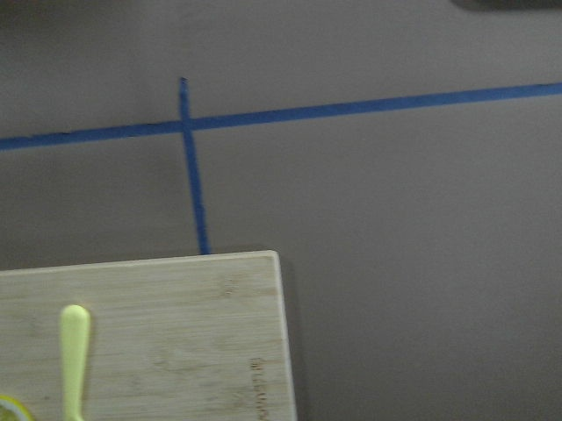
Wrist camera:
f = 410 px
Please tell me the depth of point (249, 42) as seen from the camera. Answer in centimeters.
33.8 cm

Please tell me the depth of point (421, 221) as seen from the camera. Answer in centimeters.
34.4 cm

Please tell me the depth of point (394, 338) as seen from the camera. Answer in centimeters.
34.8 cm

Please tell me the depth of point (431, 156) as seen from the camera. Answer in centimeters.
34.3 cm

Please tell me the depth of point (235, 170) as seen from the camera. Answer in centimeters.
34.1 cm

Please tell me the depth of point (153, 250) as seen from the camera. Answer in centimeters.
33.9 cm

